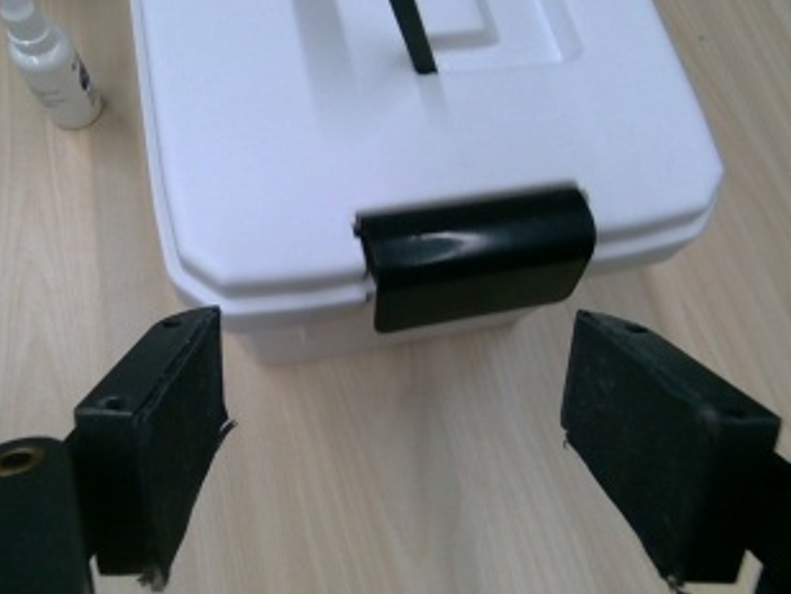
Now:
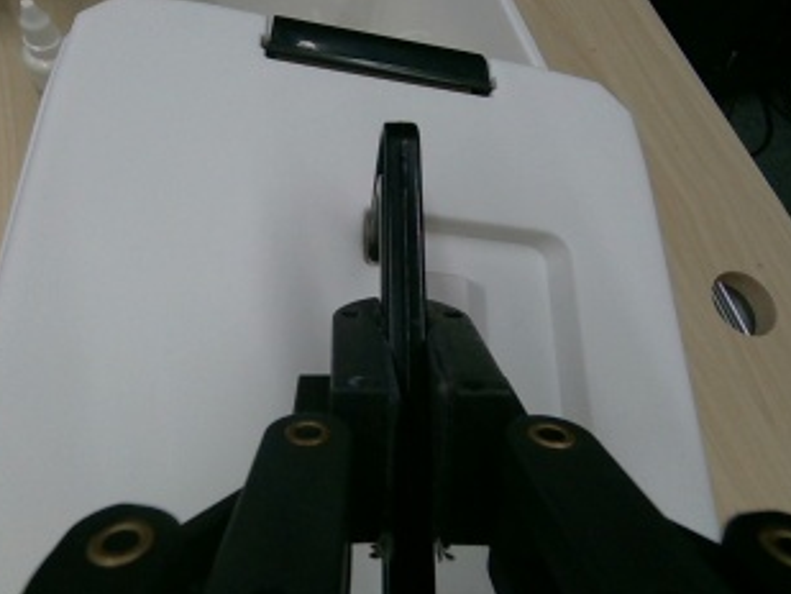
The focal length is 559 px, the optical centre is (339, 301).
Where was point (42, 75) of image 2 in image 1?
[34, 75]
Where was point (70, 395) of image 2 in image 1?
out of view
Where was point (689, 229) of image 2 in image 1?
out of view
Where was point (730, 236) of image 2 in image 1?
out of view
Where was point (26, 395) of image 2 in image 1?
out of view
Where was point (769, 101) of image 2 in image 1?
out of view
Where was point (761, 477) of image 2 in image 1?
out of view
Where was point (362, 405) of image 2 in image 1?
on the gripper
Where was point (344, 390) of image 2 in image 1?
on the gripper
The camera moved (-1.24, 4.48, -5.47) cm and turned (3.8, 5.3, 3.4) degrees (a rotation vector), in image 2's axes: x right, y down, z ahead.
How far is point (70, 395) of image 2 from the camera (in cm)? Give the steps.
In image 1: out of view, so can't triangulate
Estimated depth ≈ 10.9 cm
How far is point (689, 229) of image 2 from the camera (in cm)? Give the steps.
In image 1: out of view, so can't triangulate
Estimated depth ≈ 41.7 cm
